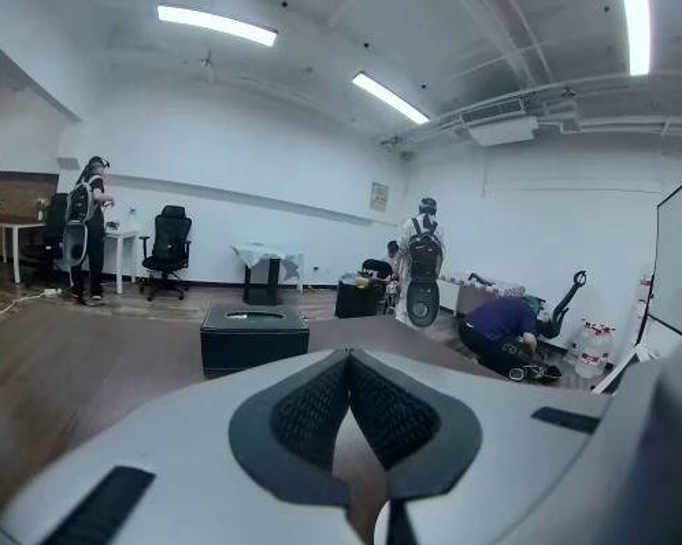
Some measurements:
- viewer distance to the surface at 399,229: 4.85m
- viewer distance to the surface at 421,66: 1.96m
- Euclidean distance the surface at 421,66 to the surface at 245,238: 3.83m
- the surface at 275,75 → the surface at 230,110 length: 0.93m
